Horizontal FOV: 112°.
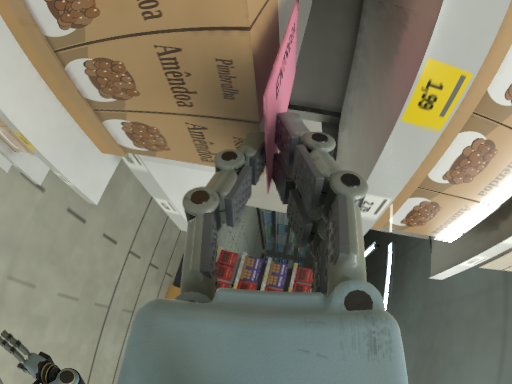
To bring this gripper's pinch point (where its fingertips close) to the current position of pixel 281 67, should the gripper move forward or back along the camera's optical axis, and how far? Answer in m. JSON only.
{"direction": "back", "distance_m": 0.023}

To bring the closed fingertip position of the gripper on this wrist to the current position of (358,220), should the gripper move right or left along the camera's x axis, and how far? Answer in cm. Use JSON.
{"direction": "right", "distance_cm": 2.6}

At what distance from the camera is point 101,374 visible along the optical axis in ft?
5.08

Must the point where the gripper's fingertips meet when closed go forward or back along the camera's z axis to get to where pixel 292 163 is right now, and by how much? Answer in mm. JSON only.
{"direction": "back", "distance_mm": 18}

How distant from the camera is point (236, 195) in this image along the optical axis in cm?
10.7

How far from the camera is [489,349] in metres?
1.52

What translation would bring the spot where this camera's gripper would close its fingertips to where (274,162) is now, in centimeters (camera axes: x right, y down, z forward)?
(0.2, 0.5, 0.5)

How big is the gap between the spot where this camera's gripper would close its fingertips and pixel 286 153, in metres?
0.02

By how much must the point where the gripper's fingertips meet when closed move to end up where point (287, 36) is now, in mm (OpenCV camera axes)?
(8, -63, -19)

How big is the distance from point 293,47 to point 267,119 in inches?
3.87

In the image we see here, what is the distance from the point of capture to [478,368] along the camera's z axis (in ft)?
5.06

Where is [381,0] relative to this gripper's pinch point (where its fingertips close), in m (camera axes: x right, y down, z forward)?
(0.148, -0.217, 0.093)

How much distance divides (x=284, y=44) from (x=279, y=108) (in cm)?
3.7

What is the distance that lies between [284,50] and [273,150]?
0.06 metres

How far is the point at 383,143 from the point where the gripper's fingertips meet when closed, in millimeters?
129

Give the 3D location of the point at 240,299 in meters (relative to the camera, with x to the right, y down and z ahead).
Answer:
(-0.004, 0.027, 0.061)

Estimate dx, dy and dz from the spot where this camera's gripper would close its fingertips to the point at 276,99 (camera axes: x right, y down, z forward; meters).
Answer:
(0.001, -0.024, -0.021)

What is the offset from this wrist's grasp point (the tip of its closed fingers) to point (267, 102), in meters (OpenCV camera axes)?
(-0.004, -0.013, -0.046)

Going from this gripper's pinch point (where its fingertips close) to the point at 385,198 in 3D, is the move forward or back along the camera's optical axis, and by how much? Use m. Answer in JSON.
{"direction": "forward", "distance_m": 0.103}

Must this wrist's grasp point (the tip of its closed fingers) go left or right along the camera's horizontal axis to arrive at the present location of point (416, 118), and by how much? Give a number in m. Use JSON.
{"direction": "right", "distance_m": 0.102}
